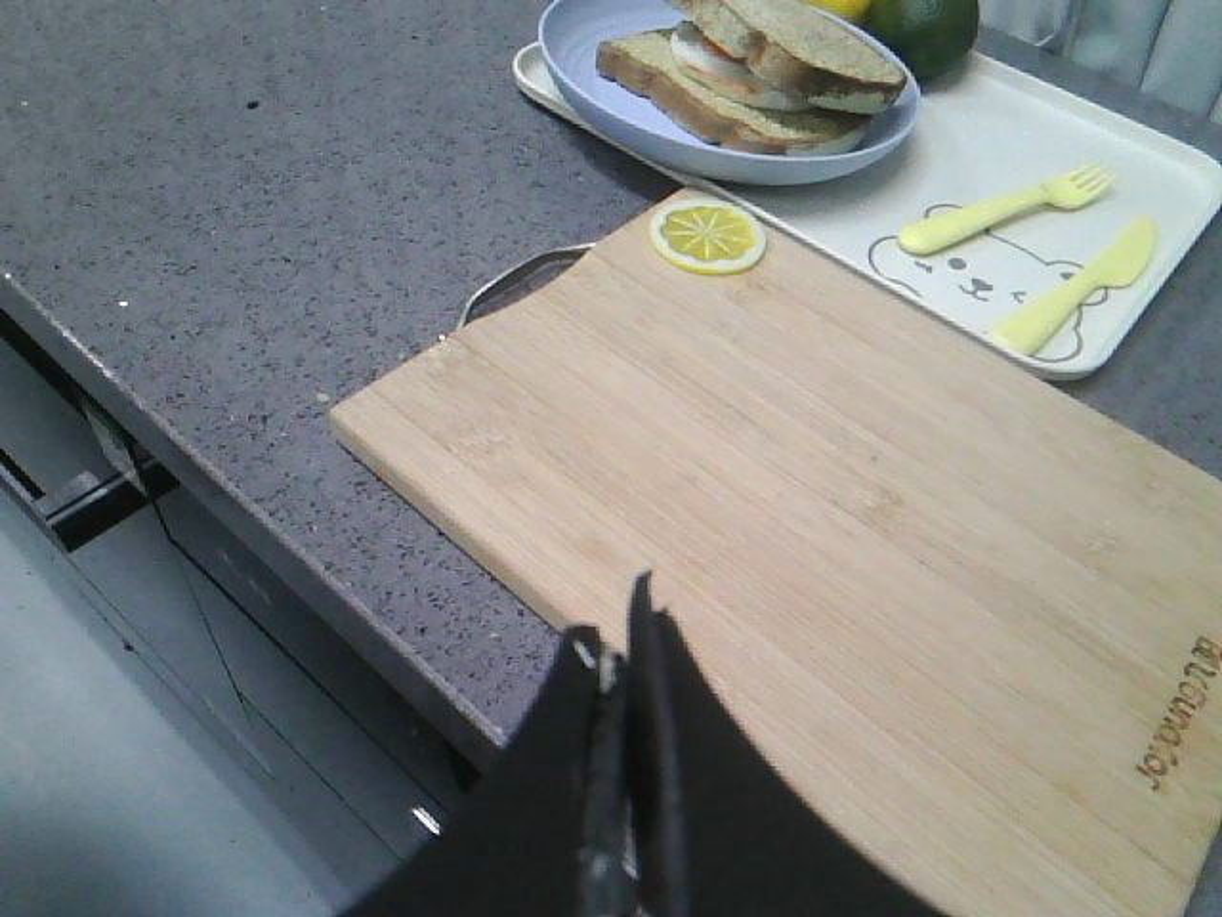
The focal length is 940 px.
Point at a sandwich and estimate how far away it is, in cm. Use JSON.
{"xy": [757, 75], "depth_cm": 49.6}
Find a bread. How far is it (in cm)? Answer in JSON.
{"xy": [638, 62], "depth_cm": 54.2}
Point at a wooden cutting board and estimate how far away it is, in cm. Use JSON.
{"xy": [944, 583], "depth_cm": 34.6}
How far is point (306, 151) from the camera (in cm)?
51.3
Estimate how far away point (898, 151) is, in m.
0.568
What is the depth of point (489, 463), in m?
0.363
